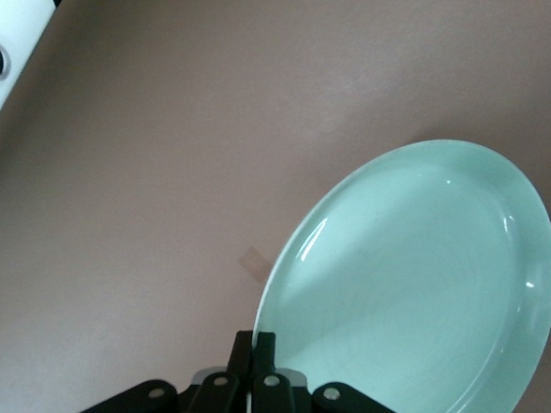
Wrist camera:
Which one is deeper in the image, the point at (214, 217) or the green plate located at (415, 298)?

point at (214, 217)

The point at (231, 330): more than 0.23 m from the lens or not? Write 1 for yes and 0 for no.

1

